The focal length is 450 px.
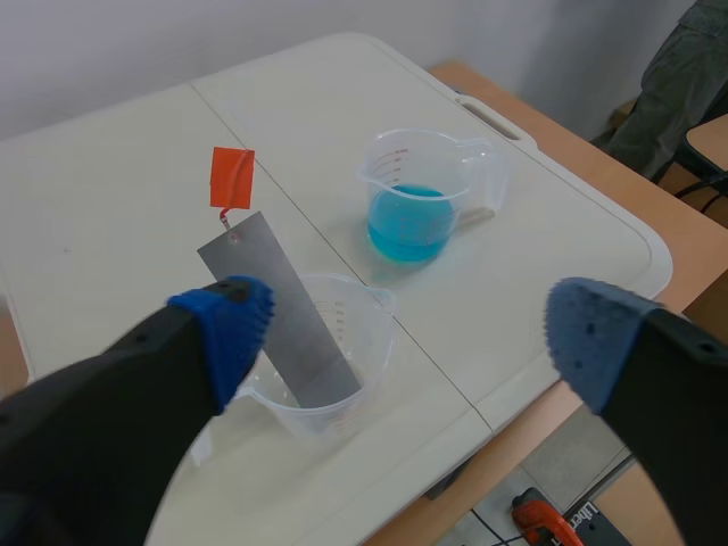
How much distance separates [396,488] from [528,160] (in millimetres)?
368

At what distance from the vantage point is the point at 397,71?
1.933 ft

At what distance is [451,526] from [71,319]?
1.382 feet

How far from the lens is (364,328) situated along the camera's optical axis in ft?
1.007

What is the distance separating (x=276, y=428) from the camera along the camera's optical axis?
31.4 centimetres

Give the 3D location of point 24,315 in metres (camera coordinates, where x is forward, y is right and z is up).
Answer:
(0.352, -0.273, -0.027)

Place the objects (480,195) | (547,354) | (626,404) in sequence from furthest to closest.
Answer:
(480,195) → (547,354) → (626,404)

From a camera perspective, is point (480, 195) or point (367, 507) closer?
point (367, 507)

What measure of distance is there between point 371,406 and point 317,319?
80mm

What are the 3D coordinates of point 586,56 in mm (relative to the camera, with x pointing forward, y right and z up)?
(1433, 706, 732)

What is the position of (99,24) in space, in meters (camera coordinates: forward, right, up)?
(0.583, -0.354, 0.340)

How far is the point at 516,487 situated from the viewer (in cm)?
117.8

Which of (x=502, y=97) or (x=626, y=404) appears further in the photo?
(x=502, y=97)

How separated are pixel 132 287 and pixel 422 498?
1.211 ft

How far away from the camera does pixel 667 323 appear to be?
8.4 centimetres

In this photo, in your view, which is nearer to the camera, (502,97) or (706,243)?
(706,243)

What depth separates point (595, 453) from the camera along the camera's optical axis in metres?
1.222

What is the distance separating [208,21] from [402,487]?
0.693m

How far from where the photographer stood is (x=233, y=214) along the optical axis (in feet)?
1.397

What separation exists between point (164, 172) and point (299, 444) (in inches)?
12.45

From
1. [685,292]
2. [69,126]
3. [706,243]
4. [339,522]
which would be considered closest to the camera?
[339,522]

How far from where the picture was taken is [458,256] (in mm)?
405

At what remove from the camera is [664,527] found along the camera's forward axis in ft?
1.555
